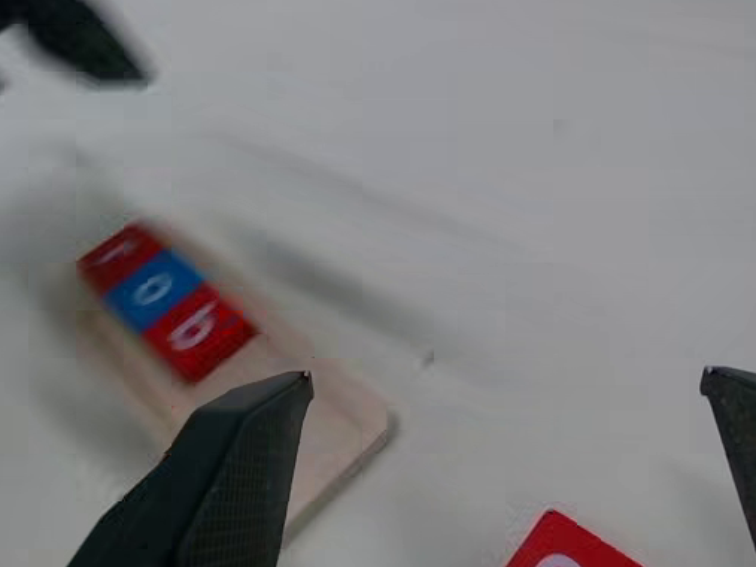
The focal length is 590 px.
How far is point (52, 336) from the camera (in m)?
0.252
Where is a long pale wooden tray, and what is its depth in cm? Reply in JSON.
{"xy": [346, 430], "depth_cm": 20.5}
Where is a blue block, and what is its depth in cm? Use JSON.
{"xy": [164, 281], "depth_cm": 23.1}
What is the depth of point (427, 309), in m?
0.235
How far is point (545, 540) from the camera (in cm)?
16.2
